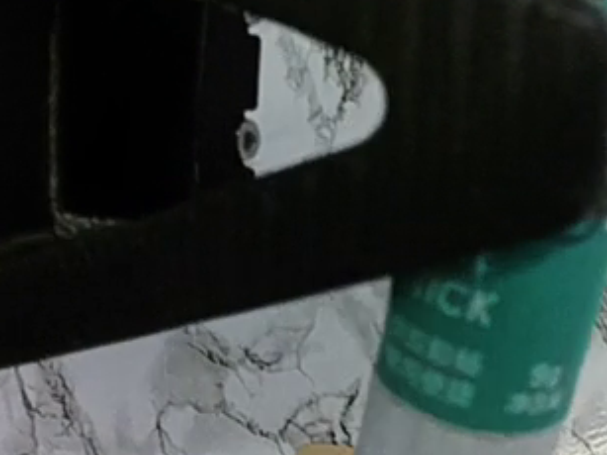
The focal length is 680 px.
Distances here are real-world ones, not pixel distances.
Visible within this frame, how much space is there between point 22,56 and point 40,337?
0.03 meters

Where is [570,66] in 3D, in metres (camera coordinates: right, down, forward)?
(0.017, -0.010, 0.040)

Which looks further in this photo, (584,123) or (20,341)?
(20,341)

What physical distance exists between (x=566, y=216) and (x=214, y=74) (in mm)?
64

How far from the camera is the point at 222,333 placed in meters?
0.34

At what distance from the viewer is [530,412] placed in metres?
0.05

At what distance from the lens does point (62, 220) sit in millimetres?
76

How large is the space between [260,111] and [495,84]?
36.0 cm

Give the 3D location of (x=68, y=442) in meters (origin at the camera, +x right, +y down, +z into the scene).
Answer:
(-0.121, 0.108, 0.324)

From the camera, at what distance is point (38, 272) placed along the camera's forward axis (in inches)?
2.33

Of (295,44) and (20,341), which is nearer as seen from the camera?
(20,341)

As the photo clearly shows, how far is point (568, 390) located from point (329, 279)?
2.4cm

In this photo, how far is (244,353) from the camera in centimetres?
33.8

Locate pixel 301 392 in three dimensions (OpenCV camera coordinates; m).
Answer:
(-0.002, 0.080, 0.328)

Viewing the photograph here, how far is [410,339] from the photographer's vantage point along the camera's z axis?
5.5cm

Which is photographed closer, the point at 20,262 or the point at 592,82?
the point at 592,82

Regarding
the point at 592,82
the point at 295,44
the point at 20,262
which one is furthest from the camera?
the point at 295,44

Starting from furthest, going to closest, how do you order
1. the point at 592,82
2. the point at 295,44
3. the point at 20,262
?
the point at 295,44 → the point at 20,262 → the point at 592,82

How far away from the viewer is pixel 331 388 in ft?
1.07

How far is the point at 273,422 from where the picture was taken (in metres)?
0.32

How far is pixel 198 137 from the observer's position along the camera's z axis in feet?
0.31
